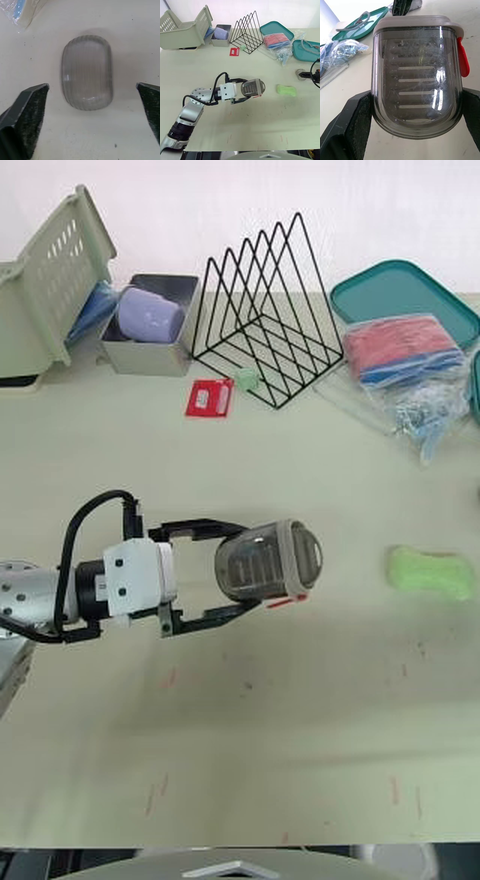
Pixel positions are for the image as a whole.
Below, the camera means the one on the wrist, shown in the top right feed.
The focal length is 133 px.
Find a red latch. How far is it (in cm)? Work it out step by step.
Position in the image: (463, 61)
Edges: (460, 37), (465, 77)
Apparent span = √((465 − 460)² + (77 − 37)²) = 40 px
Physical span ≈ 3.1 cm
Depth = focal length × physical span ÷ apparent span = 133 × 3.1 ÷ 40 = 10.3 cm
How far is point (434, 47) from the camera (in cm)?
9.2
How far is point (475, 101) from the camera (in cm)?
7.7
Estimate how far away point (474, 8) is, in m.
0.282
